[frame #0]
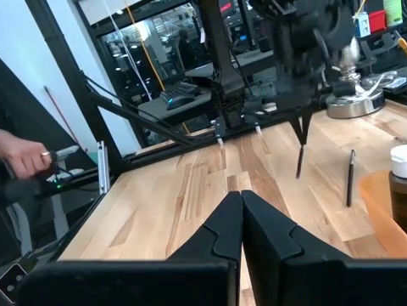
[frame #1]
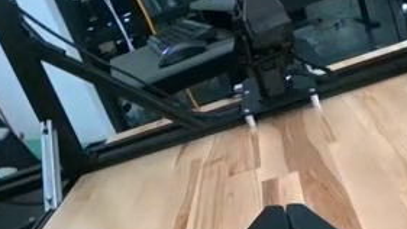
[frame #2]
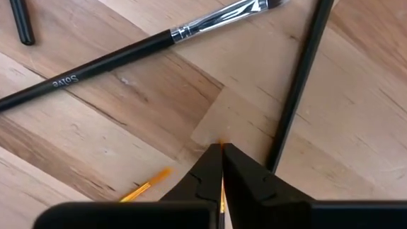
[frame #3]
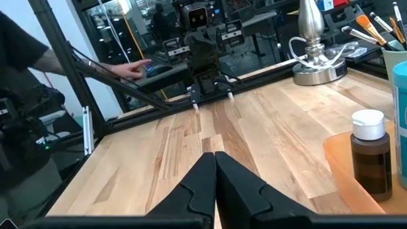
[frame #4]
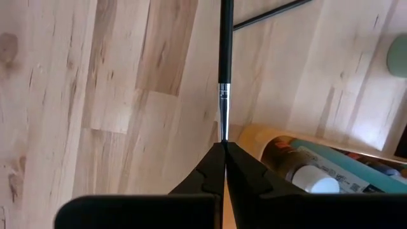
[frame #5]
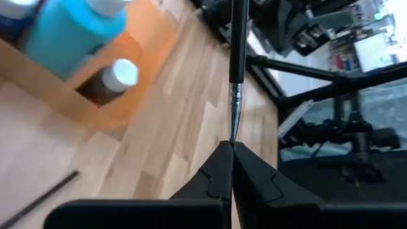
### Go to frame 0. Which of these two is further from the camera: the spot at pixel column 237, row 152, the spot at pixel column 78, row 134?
spot at pixel column 78, row 134

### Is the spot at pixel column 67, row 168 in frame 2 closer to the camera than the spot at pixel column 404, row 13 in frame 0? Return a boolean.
true

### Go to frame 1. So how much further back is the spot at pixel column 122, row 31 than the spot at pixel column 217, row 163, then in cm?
297.1

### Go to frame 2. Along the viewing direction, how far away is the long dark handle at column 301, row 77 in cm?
9.3

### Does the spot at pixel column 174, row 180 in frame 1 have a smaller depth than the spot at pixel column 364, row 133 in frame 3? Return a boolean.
false

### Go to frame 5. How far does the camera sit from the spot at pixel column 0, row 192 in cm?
20.5

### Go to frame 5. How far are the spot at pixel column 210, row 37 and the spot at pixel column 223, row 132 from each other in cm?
23.0

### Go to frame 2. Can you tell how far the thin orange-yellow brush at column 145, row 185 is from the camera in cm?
11.0

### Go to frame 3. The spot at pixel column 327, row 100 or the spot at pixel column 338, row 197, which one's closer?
spot at pixel column 338, row 197

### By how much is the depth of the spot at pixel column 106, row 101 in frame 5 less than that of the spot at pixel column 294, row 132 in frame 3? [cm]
22.3

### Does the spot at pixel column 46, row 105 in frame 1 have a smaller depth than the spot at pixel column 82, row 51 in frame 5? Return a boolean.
false

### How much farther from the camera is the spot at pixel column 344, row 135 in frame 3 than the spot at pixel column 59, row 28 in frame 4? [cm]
11.0

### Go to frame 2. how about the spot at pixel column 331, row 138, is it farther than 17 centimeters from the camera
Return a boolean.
false

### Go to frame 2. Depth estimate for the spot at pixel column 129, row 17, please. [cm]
9.0

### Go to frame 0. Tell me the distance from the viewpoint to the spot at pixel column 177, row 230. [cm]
44.2

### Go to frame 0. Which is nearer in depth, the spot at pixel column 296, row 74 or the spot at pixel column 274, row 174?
spot at pixel column 296, row 74

